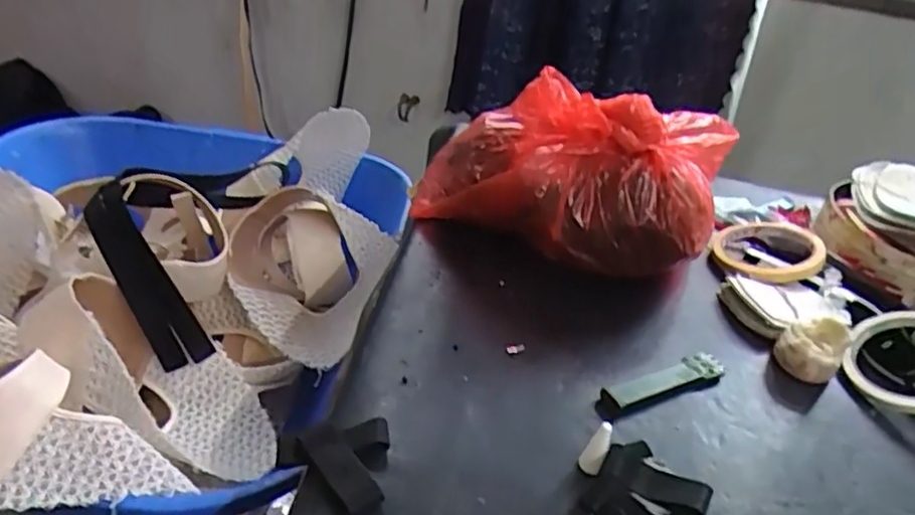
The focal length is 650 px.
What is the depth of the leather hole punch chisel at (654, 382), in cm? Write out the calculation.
Edge pixels: (600, 405), (720, 362)
Actual span ≈ 8.8 cm
Span in the image = √((720 - 600)² + (405 - 362)²) = 127 px
Depth = focal length × actual span / span in the image = 650 × 8.8 / 127 = 45.0 cm
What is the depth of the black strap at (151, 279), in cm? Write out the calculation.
Edge pixels: (99, 189), (198, 363)
Actual span ≈ 18.5 cm
Span in the image = √((198 - 99)² + (363 - 189)²) = 200 px
Depth = focal length × actual span / span in the image = 650 × 18.5 / 200 = 60.1 cm
